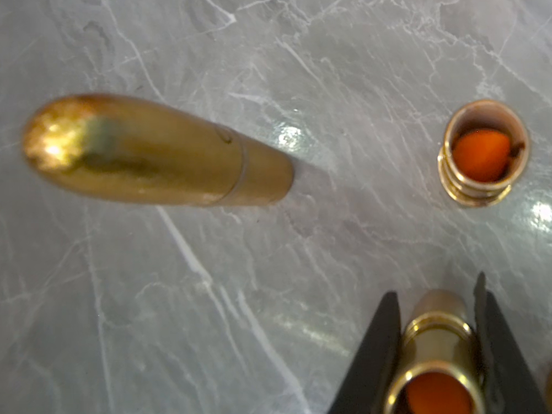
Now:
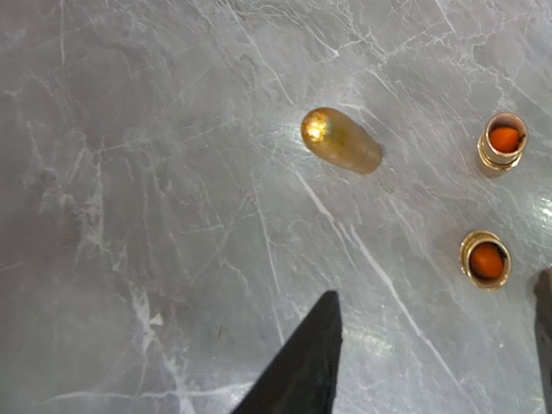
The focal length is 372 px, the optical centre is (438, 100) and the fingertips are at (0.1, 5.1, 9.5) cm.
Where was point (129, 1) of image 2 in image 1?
out of view
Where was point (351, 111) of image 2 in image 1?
[248, 105]
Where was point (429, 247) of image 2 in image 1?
[365, 324]
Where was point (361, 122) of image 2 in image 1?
[261, 123]
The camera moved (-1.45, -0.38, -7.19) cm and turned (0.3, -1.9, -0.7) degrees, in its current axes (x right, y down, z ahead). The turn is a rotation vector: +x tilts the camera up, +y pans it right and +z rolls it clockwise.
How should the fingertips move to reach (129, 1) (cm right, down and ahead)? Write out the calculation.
Same point in image 1: out of view, so can't triangulate
Depth ~ 23.5 cm
Right of the camera ~ -19.6 cm
Down from the camera ~ -5.8 cm
From the fingertips = (right, down, depth) - fingertips = (-19.6, -5.8, 23.5) - (0.1, 5.1, 9.5) = (-19.7, -10.9, 14.0) cm
Would closing now pinch that exact spot? no
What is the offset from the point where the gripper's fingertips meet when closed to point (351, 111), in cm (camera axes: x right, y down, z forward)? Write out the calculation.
Same point in image 1: (248, 105)
Lens distortion: small
Without the rotation = (248, 105) rotated by (-0.3, 1.9, 0.7) degrees = (263, 105)
Parallax in x = 263 - 351 = -88 px
Pixels from centre = 263 - 438 = -175 px
Depth = (focal length * move right - pixels from centre * move ahead) / parallax = (372 * (-1.45) - (-175) * (-7.19)) / (-88) = (-539.4 - 1258.25) / (-88) = -1797.65 / (-88) = 20.4 cm
Right of the camera = (x - centre x) * depth / focal length = (351 - 438) * 20.4 / 372 = -4.8 cm
Down from the camera = (y - centre y) * depth / focal length = (111 - 100) * 20.4 / 372 = 0.6 cm
From the fingertips = (right, down, depth) - fingertips = (-4.8, 0.6, 20.4) - (0.1, 5.1, 9.5) = (-4.9, -4.5, 10.9) cm
Would closing now pinch that exact spot? no
